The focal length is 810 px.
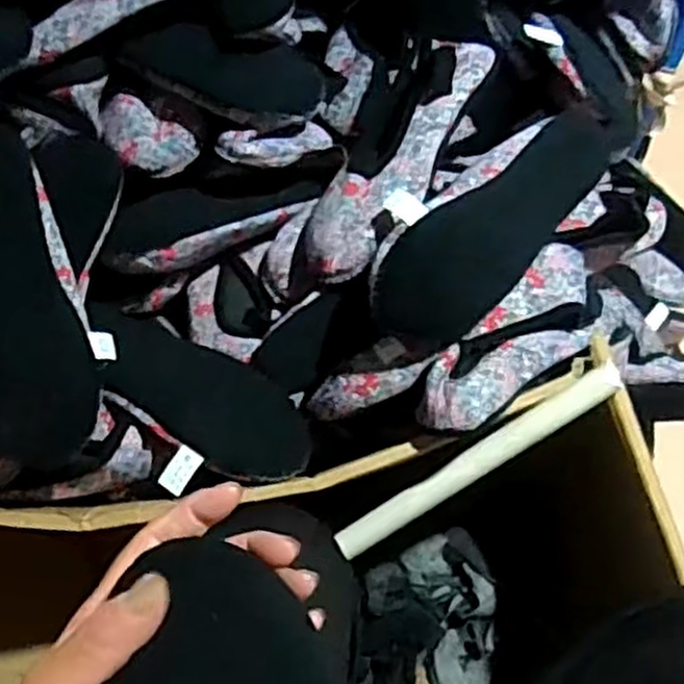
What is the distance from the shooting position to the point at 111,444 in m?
0.652

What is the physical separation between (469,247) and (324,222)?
122 mm

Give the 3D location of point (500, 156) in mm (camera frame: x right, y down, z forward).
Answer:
(134, -157, 691)

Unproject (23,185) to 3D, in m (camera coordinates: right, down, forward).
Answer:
(-0.238, -0.117, 0.609)

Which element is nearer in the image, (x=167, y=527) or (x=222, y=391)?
(x=167, y=527)

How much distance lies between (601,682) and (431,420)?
219 millimetres

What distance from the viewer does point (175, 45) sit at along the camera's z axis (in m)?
0.728

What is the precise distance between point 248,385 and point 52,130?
0.977ft

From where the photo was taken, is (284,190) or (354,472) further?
(284,190)

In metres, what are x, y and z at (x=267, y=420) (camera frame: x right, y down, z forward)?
(-0.075, 0.079, 0.815)

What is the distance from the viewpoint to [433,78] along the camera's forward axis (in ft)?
2.335

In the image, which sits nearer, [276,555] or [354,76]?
[276,555]

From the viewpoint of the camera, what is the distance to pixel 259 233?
2.421 ft

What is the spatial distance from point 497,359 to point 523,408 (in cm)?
4.9

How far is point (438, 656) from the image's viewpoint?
78.4 cm

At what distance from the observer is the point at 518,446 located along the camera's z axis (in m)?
0.652

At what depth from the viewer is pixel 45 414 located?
0.596 metres

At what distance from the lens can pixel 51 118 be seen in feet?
2.368

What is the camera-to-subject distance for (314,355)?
2.256 ft

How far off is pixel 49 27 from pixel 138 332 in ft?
0.924

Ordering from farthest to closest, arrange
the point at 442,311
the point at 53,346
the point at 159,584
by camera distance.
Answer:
the point at 442,311
the point at 53,346
the point at 159,584

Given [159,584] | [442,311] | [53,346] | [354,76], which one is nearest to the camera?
[159,584]

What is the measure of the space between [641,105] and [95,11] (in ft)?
1.894
